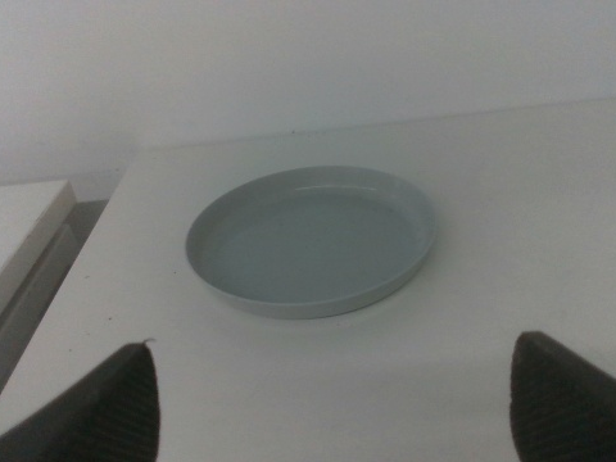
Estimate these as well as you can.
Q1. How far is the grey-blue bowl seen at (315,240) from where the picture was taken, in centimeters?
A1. 43.7 cm

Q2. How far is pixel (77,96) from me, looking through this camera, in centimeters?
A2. 58.8 cm

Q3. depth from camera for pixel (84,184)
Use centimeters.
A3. 64.4 cm

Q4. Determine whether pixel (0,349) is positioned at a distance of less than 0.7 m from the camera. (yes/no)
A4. yes

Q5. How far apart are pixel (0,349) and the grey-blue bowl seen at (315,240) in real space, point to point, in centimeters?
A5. 24.8 cm

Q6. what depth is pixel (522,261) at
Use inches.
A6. 15.3 in

